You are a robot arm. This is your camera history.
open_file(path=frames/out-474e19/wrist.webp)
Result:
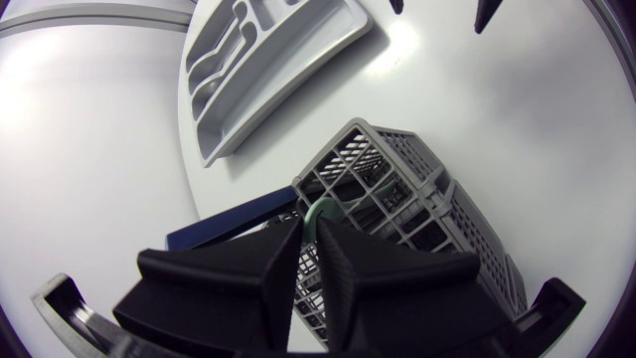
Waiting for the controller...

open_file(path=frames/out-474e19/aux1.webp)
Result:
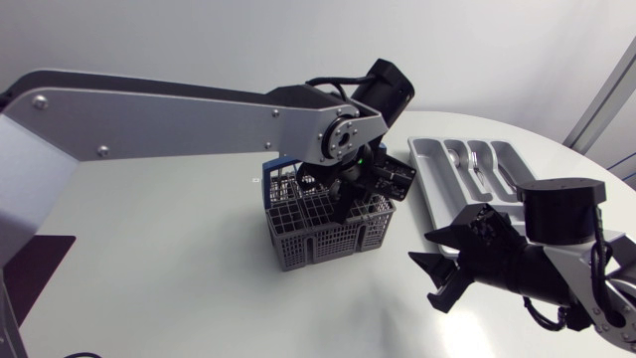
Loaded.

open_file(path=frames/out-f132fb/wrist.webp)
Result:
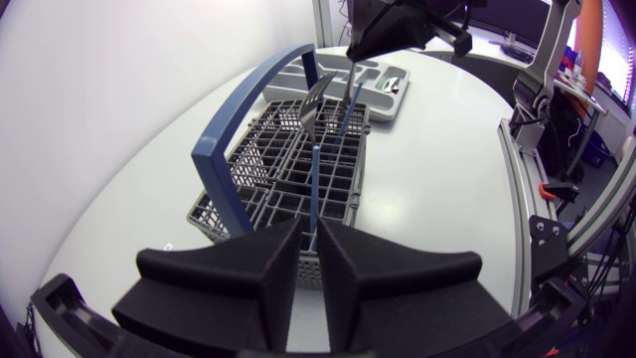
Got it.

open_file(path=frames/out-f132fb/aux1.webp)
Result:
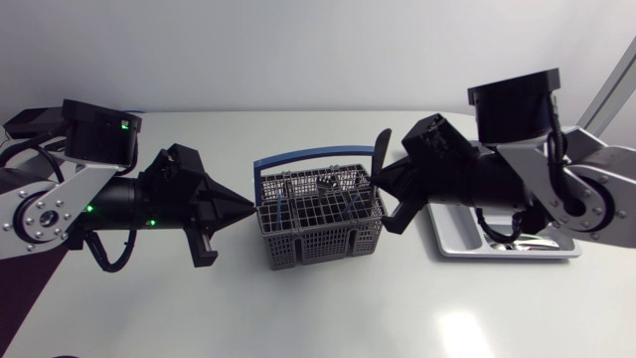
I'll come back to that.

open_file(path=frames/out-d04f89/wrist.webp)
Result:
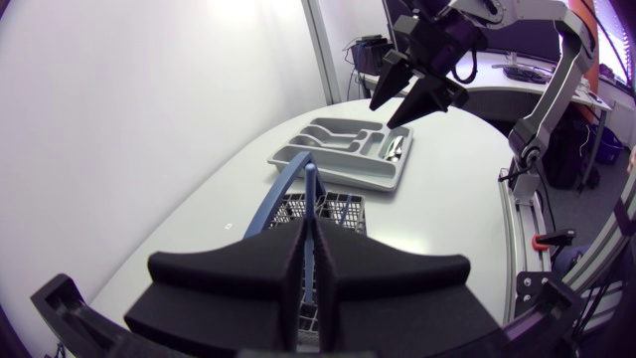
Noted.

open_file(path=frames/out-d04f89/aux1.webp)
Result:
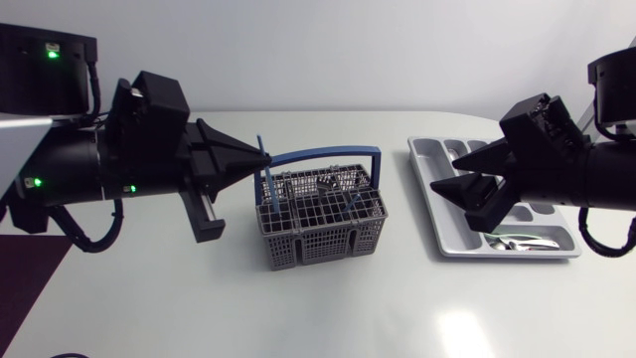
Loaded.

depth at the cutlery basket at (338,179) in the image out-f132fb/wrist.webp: 20.3 centimeters.
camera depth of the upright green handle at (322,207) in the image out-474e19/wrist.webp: 11.4 centimeters.
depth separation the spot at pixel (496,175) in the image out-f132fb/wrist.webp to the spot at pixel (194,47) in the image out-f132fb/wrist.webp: 31.2 centimeters.
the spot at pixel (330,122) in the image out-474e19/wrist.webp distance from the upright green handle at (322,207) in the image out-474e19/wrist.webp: 17.0 centimeters.
